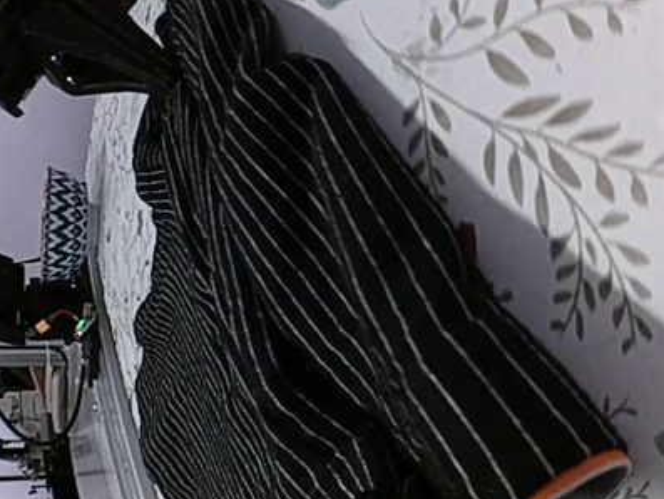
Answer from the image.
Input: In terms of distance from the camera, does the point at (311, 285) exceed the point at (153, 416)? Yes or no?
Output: No.
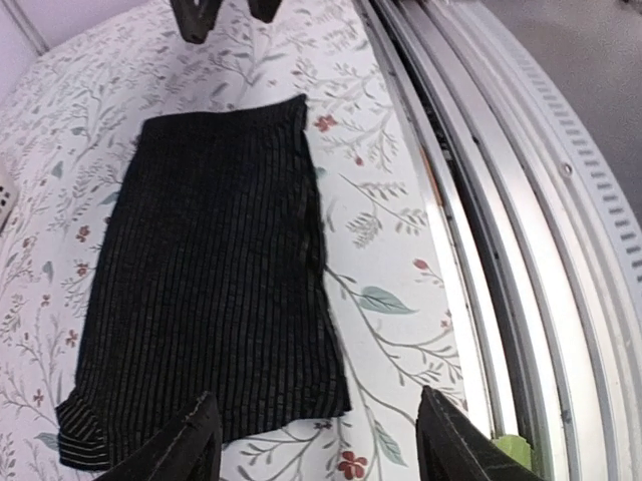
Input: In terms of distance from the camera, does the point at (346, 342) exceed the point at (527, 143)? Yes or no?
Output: No.
